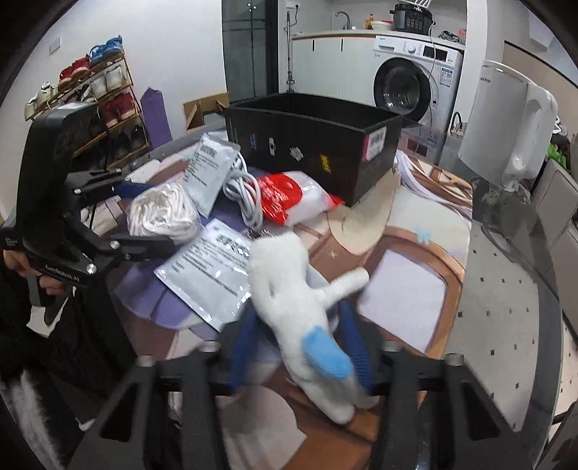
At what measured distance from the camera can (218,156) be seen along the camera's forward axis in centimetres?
18.4

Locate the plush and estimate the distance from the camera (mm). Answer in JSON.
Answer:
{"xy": [303, 307], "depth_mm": 107}

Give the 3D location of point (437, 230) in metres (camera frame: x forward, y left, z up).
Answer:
(0.178, -0.129, 0.019)

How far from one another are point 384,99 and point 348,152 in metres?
1.422

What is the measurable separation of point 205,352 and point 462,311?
30.72 inches

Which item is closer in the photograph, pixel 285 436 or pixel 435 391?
pixel 435 391

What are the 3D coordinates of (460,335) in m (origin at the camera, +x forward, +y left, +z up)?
(0.517, -0.501, -0.262)

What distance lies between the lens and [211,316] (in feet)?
0.412

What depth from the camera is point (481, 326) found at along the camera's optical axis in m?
0.523

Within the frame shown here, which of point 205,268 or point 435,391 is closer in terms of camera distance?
point 435,391

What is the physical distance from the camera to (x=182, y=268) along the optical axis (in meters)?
0.146

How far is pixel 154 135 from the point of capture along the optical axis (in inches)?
37.58

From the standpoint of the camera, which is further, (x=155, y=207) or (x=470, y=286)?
(x=470, y=286)

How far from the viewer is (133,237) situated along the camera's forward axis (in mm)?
126

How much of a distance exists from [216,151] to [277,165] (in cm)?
6.6

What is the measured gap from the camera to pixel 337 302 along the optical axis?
0.125 metres

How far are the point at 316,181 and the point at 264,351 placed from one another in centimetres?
15.3

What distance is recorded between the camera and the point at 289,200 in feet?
0.539

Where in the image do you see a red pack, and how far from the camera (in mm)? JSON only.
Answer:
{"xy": [285, 197], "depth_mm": 165}
